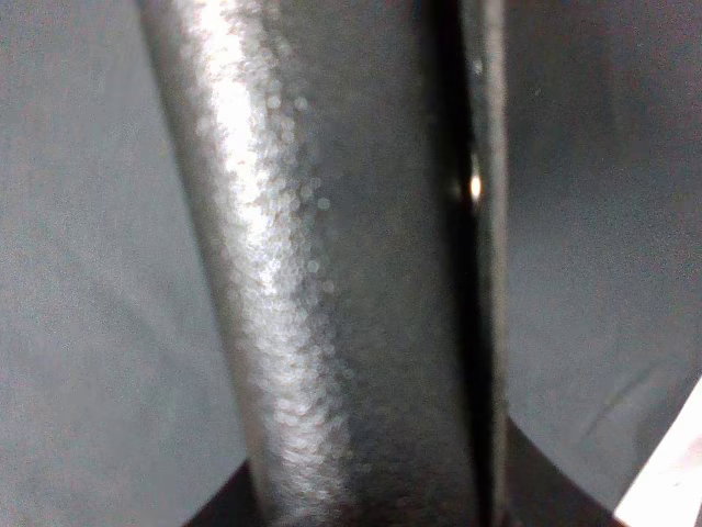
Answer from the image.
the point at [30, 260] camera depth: 28.0 cm.
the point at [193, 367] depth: 29.7 cm.
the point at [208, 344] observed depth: 29.6 cm.
